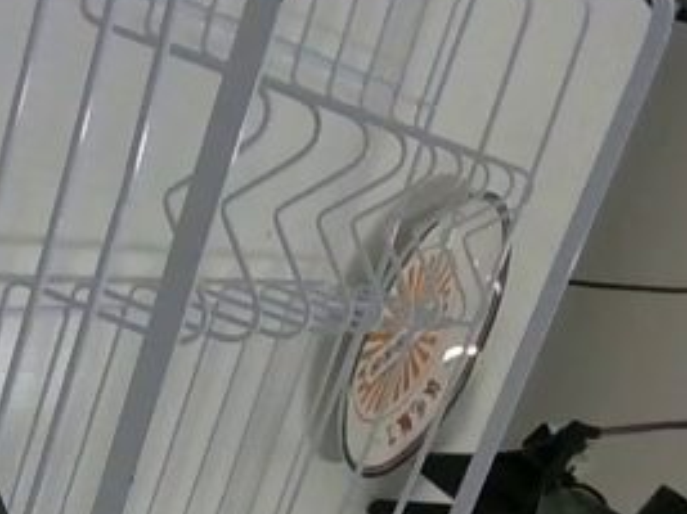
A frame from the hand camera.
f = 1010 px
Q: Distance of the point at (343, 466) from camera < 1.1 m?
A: Yes.
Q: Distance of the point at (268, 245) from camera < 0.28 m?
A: No.
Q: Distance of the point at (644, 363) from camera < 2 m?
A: Yes.
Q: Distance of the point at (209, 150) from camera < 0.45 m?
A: Yes.
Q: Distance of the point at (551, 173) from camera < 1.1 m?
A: Yes.
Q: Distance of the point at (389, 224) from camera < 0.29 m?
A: No.
